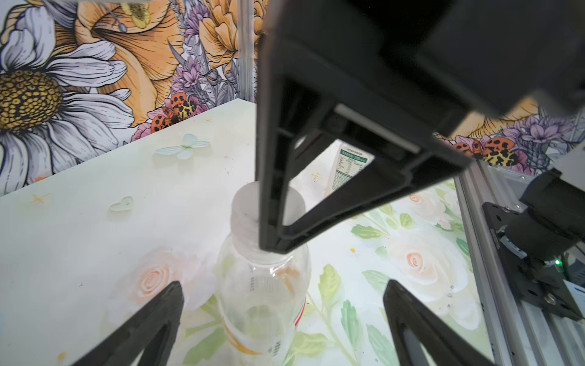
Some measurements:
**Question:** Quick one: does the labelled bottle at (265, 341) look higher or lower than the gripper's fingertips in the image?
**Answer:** Lower

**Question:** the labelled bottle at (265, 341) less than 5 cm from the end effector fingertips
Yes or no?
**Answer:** No

